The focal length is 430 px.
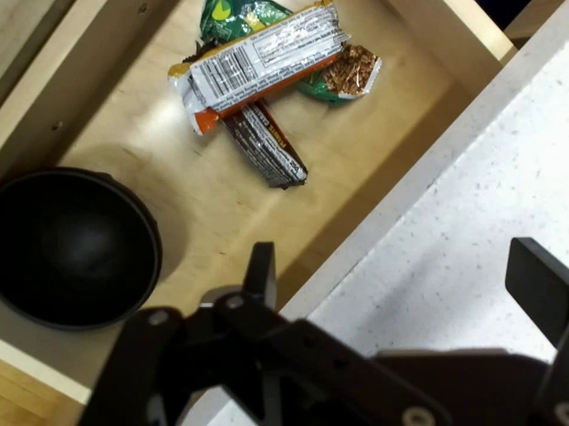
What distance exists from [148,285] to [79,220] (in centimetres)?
8.5

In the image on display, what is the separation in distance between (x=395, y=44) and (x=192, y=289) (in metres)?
0.267

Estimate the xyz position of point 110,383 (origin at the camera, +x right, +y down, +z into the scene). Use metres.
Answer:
(-0.034, 0.033, 0.087)

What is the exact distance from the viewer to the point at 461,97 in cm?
34.6

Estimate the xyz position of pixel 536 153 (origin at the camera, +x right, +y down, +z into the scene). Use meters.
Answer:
(0.124, -0.029, 0.206)

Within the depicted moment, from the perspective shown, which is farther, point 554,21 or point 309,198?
point 309,198

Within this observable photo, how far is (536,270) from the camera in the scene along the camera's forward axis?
0.136m

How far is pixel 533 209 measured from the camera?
0.215 metres

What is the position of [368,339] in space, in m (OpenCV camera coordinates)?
(0.046, 0.069, 0.234)

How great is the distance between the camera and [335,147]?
0.356m

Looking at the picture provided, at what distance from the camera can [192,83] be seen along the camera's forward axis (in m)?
0.293

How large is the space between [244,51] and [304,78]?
0.053 metres

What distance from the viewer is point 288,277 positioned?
38.8 cm

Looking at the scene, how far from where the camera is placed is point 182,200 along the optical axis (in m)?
0.365

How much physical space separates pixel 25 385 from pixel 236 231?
3.826 feet

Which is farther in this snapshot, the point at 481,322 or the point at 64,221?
the point at 64,221

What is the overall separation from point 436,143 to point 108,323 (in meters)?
0.261

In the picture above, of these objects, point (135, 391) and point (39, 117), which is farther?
point (39, 117)

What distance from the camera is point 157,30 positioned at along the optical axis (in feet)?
1.064

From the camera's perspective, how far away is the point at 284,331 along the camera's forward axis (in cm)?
9.5

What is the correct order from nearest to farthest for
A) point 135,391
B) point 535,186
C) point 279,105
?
point 135,391
point 535,186
point 279,105

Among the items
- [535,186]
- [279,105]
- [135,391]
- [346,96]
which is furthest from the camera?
[279,105]

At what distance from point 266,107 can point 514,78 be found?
186 millimetres
